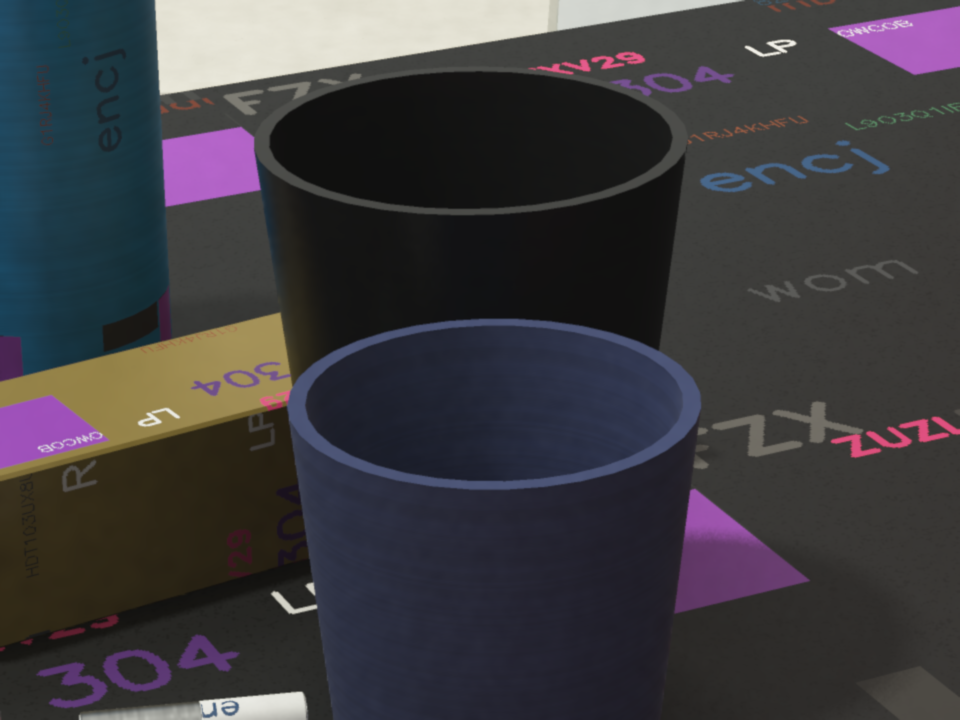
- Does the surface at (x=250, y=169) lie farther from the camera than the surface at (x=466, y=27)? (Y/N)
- N.
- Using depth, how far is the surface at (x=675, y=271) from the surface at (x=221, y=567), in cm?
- 20.6 cm.
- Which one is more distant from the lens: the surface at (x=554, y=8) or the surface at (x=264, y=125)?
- The surface at (x=554, y=8).
